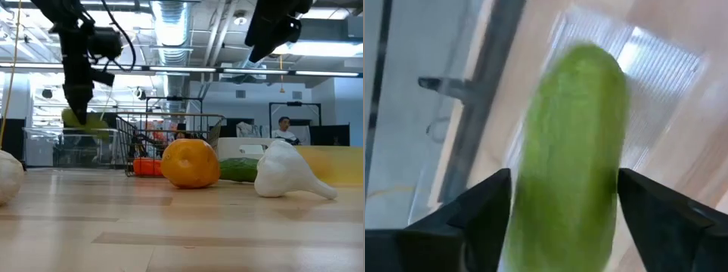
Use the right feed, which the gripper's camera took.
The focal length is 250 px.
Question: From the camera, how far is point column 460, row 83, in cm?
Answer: Its depth is about 24.2 cm.

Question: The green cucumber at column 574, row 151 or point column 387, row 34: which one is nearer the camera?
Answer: It's the green cucumber at column 574, row 151.

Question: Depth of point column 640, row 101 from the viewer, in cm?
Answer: 20.6 cm from the camera.

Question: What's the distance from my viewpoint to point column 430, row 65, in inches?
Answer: 53.5 in or so.

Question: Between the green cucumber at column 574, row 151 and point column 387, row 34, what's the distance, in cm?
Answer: Somewhere around 176.4 cm.

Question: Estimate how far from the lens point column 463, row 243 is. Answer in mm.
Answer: About 58 mm from the camera.

